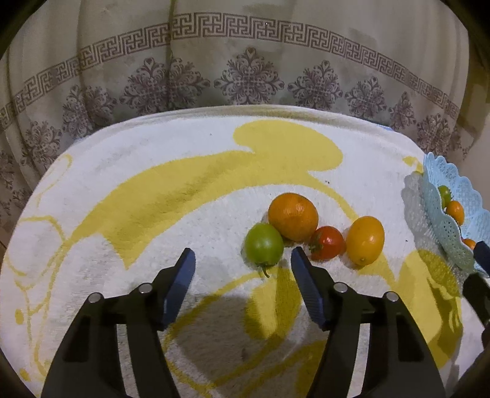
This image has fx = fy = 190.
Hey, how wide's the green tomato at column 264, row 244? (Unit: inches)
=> 1.2
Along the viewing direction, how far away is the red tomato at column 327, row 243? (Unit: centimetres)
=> 12.6
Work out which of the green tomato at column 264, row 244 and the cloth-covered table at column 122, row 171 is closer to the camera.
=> green tomato
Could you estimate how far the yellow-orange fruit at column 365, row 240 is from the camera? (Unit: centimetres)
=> 12.0
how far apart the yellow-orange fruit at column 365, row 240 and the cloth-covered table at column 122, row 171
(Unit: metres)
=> 0.244
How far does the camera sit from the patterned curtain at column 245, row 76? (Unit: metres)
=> 0.313
